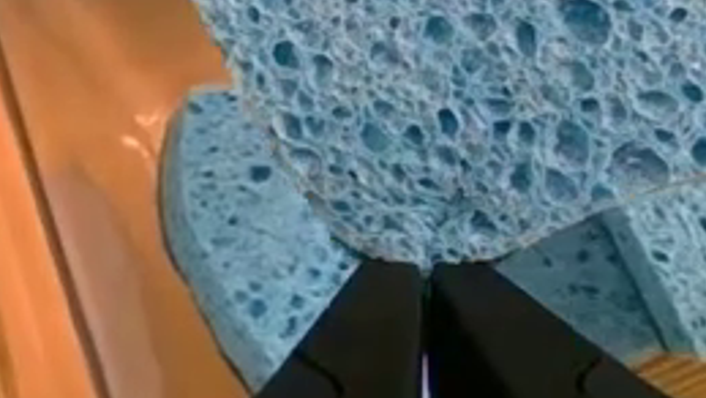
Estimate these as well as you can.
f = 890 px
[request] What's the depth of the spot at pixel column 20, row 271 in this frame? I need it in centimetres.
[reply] 23 cm
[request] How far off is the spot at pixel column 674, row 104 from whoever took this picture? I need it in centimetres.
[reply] 9 cm
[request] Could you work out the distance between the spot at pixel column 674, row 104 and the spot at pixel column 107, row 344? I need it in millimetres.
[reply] 168 mm
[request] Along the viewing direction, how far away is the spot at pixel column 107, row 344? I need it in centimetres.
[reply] 22 cm
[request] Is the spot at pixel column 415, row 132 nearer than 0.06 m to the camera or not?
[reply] nope
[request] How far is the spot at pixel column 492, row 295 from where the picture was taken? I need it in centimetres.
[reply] 9 cm
